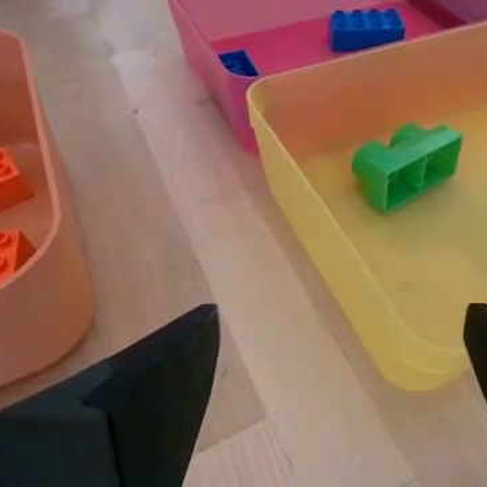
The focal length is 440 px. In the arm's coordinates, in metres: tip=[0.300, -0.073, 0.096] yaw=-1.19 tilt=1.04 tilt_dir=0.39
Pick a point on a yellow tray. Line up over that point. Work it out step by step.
Yellow tray: at (407, 355)
Going straight down, the gripper lands at: (326, 441)
Gap right in the image ≈ 0.030 m
Gap up in the image ≈ 0.017 m
Image right, in the arm's axes = (cos(yaw), sin(yaw)) = (cos(-1.19), sin(-1.19)) = (0.372, -0.928)
Image up, in the arm's axes = (-sin(yaw), cos(yaw)) = (0.928, 0.372)
Move = gap right × image right + gap up × image up = 0.030 × (0.372, -0.928) + 0.017 × (0.928, 0.372) = (0.027, -0.022) m
Target = tip + move = (0.300, -0.073) + (0.027, -0.022) = (0.327, -0.095) m
Length of the move = √(0.027² + (-0.022)²) = 0.035 m
Already lined up (within 0.02 m)? 0.035 ≥ 0.02, so no
